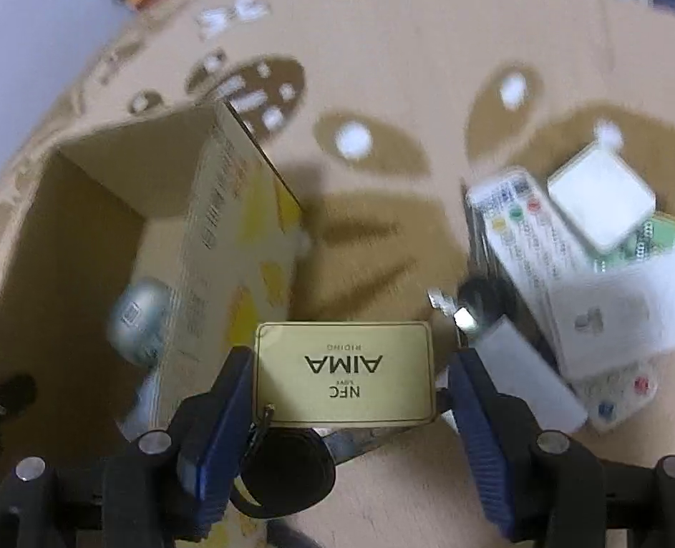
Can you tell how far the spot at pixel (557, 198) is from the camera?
~0.209 metres.
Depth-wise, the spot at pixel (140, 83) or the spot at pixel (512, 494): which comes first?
The spot at pixel (512, 494).
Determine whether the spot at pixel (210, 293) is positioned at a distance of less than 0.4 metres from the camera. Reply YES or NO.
YES.
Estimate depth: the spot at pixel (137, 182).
~0.271 metres.
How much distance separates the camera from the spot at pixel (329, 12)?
~0.376 metres.
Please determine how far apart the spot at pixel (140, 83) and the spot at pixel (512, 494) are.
~0.510 metres.
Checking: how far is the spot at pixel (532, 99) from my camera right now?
~0.263 metres.
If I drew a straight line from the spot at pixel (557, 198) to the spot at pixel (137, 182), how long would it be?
~0.259 metres.
